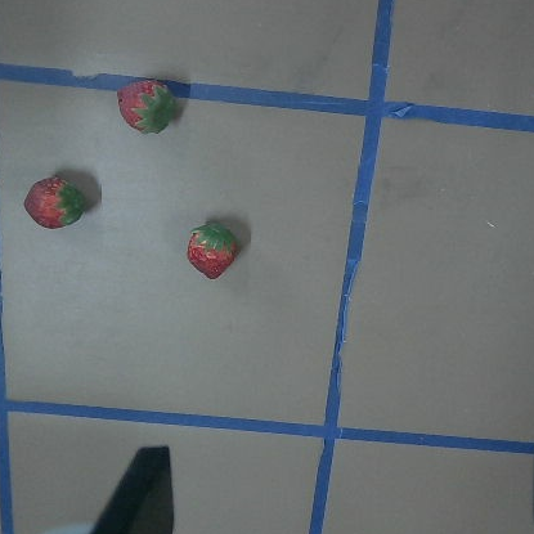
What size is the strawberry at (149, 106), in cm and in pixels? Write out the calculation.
Actual size ≈ 3.3 cm
Edges: (119, 106), (175, 106)
Apparent size = 175 - 119 = 56 px
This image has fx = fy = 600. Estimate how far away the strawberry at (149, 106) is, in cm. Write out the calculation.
Distance from the camera = focal length * actual size / apparent size = 600 * 3.3 / 56 = 35.4 cm
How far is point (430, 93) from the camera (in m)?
0.372
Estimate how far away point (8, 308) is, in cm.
41.2
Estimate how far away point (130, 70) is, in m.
0.368
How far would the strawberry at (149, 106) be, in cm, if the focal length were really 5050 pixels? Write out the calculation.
Distance from the camera = focal length * actual size / apparent size = 5050 * 3.3 / 56 = 297.6 cm
